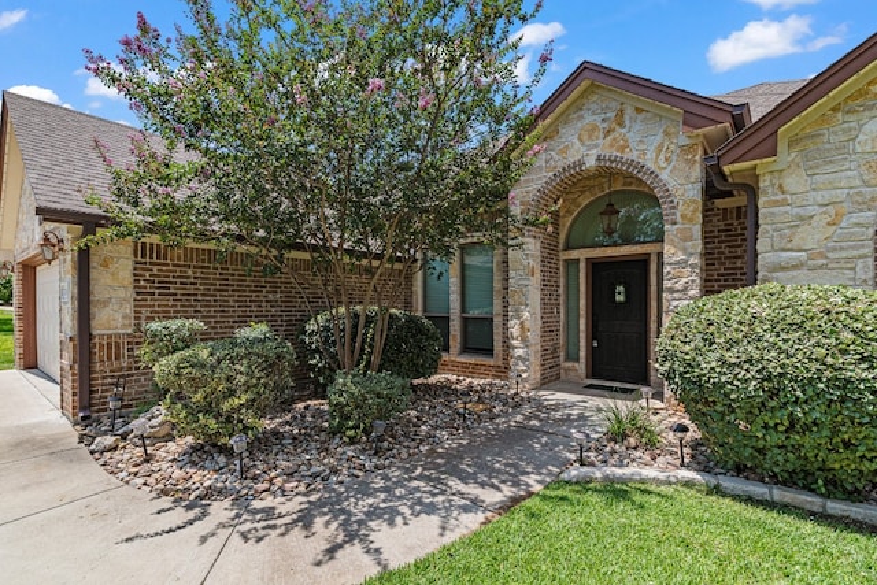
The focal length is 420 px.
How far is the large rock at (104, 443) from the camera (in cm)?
482.8
